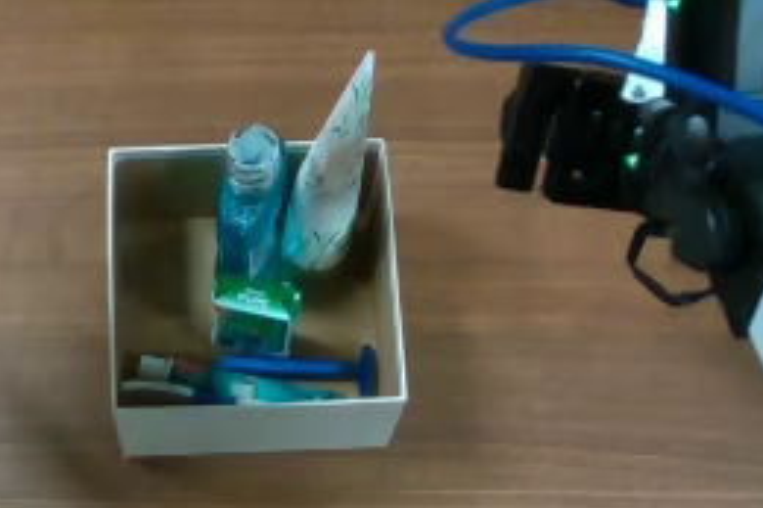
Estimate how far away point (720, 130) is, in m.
0.564
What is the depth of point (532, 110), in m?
0.699
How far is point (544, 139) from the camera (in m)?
0.705
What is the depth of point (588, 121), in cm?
68.3
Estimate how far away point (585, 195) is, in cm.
69.7
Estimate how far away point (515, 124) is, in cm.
70.1
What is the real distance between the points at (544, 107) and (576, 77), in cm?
2.4
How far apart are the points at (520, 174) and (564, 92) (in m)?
0.048
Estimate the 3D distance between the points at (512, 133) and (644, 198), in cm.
8.6
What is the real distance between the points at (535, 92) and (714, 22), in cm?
13.4
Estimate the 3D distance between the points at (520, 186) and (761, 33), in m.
0.183
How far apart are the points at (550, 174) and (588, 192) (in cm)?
2.2
